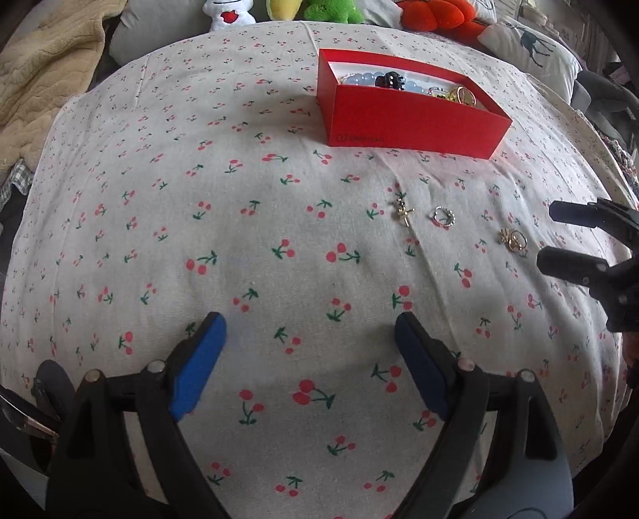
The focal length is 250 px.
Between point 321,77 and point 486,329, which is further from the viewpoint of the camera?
point 321,77

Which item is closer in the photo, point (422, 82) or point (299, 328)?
point (299, 328)

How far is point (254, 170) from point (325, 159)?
52 millimetres

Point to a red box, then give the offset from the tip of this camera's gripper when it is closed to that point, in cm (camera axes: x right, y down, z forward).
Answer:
(411, 120), offset (8.2, -13.8, 3.1)

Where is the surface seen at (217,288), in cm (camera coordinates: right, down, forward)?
(-4.7, 1.9, 12.2)

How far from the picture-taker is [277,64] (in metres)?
0.276

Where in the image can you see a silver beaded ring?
(444, 216)

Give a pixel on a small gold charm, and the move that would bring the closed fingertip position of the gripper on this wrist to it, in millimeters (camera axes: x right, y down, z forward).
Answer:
(401, 210), offset (61, -61, 19)

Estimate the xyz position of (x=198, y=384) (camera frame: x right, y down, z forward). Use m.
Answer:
(-0.040, 0.049, 0.074)

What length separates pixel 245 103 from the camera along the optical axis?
21.7cm

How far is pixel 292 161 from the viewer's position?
16.5cm

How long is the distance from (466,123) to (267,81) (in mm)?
217

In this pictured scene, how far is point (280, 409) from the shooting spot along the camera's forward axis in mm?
91

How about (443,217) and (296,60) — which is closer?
(443,217)

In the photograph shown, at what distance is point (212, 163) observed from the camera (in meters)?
0.164

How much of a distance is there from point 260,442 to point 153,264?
0.115 m

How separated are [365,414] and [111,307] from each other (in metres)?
0.156

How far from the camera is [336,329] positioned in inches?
4.41

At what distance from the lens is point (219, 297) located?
11.9 cm

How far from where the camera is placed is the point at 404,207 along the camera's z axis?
0.151 metres
